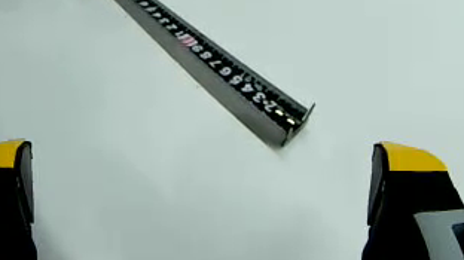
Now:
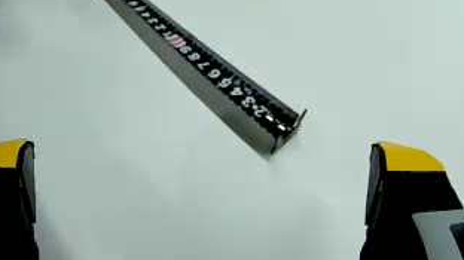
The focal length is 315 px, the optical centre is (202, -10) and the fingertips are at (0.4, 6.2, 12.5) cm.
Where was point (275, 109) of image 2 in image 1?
[284, 104]
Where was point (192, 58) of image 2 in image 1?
[204, 57]
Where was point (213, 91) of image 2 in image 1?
[225, 88]
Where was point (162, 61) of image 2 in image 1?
[175, 60]
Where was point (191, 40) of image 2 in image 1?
[202, 40]
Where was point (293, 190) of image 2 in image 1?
[298, 184]
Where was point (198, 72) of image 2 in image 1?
[210, 69]
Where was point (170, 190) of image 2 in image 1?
[168, 189]
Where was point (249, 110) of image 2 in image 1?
[260, 105]
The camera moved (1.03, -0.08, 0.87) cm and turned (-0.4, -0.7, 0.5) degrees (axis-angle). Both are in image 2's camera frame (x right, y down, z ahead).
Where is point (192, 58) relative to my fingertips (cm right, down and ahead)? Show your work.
In image 1: (204, 57)
Lens distortion: small
With the camera's turn undone = (204, 57) rotated by (0.4, 0.7, -0.5) degrees = (208, 55)
Disparity in x = 208 − 192 = 16 px
Pixels from centre = 208 − 202 = 6 px
Depth = (focal length × move right − pixels from centre × move ahead) ÷ disparity = (315 × 1.03 − 6 × 0.87) ÷ 16 = (324.45 − 5.22) ÷ 16 = 319.23 ÷ 16 = 20.0 cm
Right of the camera = (x − centre x) × depth ÷ focal length = (192 − 202) × 20.0 ÷ 315 = -0.6 cm
Down from the camera = (y − centre y) × depth ÷ focal length = (58 − (-10)) × 20.0 ÷ 315 = 4.3 cm
Offset = (right, down, depth) − fingertips = (-0.6, 4.3, 20.0) − (0.4, 6.2, 12.5) = (-1.0, -1.9, 7.5) cm
Between the fingers? no
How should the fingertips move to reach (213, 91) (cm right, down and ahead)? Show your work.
In image 1: (225, 88)
Lens distortion: small
With the camera's turn undone = (225, 88) rotated by (0.4, 0.7, -0.5) degrees = (230, 85)
Disparity in x = 230 − 213 = 17 px
Pixels from centre = 230 − 202 = 28 px
Depth = (focal length × move right − pixels from centre × move ahead) ÷ disparity = (315 × 1.03 − 28 × 0.87) ÷ 17 = (324.45 − 24.36) ÷ 17 = 300.09 ÷ 17 = 17.7 cm
Right of the camera ≈ 0.6 cm
Down from the camera ≈ 5.9 cm
Offset = (right, down, depth) − fingertips = (0.6, 5.9, 17.7) − (0.4, 6.2, 12.5) = (0.2, -0.3, 5.2) cm
Between the fingers? no
